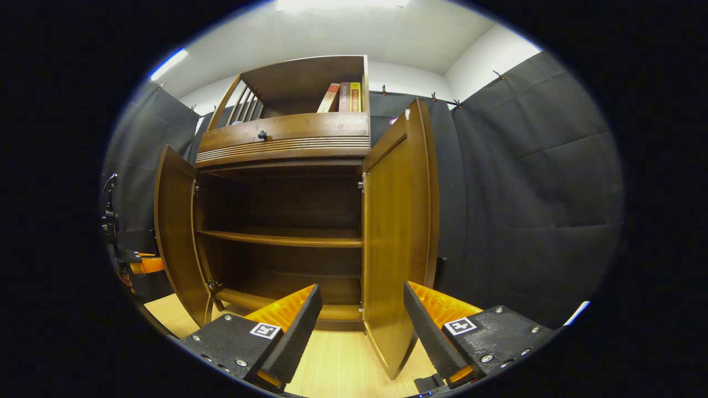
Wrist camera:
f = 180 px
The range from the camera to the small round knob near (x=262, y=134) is 16.1in.
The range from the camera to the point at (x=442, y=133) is 40.6in.
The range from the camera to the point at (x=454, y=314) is 2.9in.
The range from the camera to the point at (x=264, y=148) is 16.6in.
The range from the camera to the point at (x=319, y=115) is 17.6in.
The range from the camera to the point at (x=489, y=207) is 30.8in.
